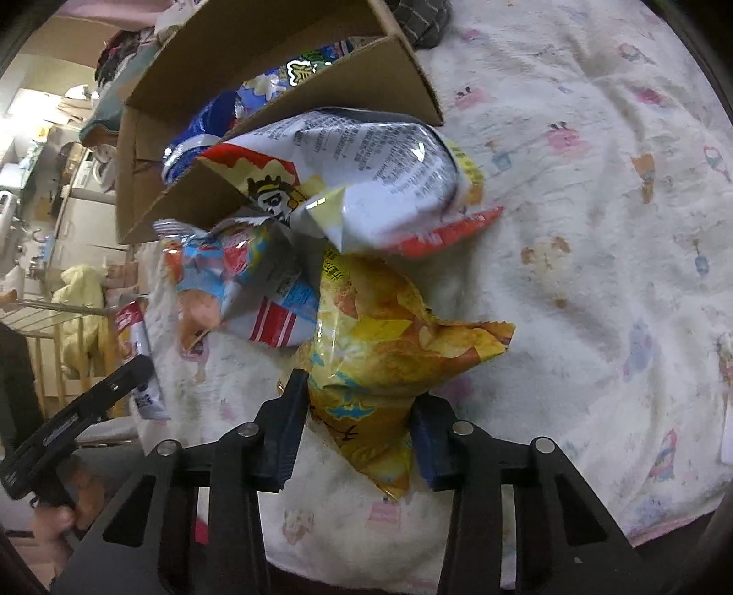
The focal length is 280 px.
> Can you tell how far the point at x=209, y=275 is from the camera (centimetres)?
It's 13.8 centimetres away.
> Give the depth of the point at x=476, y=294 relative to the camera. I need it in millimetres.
I'd estimate 118 millimetres.
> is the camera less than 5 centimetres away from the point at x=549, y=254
no
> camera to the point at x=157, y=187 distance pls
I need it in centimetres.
Estimated at 23.4 centimetres.
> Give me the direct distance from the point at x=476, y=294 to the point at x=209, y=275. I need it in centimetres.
Straight line: 13.5 centimetres.
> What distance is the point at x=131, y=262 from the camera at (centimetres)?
Roughly 177.6 centimetres.
